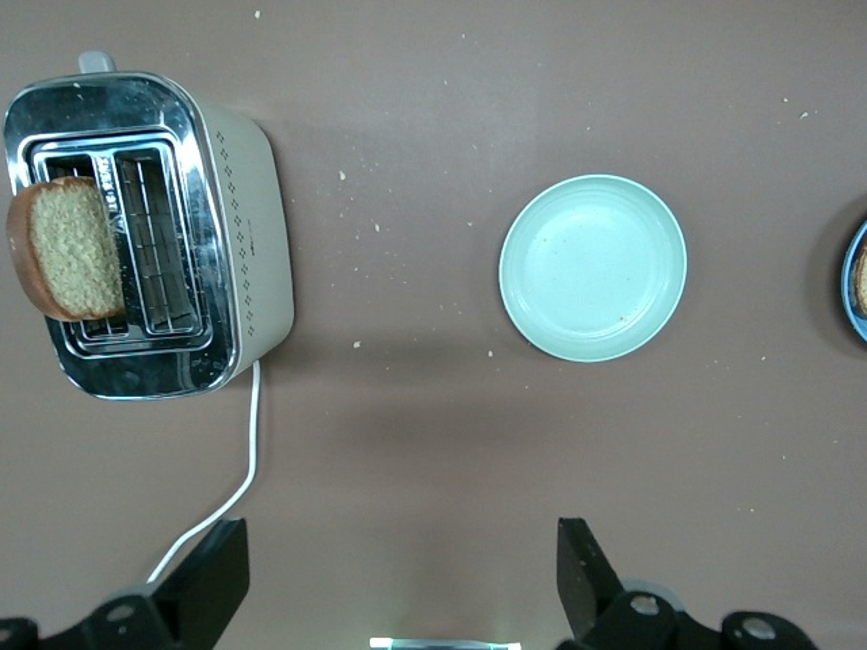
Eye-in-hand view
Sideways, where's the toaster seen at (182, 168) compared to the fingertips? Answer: Left 17.8 cm.
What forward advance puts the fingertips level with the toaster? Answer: 23.3 cm.
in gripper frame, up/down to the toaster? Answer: Up 16.2 cm.
